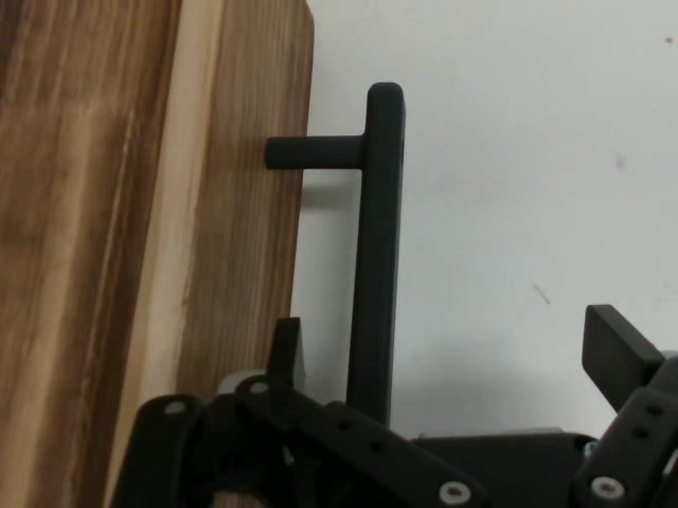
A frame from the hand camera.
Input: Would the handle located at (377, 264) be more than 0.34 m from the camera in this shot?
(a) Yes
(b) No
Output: b
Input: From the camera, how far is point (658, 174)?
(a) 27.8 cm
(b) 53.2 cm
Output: a
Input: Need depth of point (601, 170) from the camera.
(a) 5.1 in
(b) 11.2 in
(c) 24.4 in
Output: b
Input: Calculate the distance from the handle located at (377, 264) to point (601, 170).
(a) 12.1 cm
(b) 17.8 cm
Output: a
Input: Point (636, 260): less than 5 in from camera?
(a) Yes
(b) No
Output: b
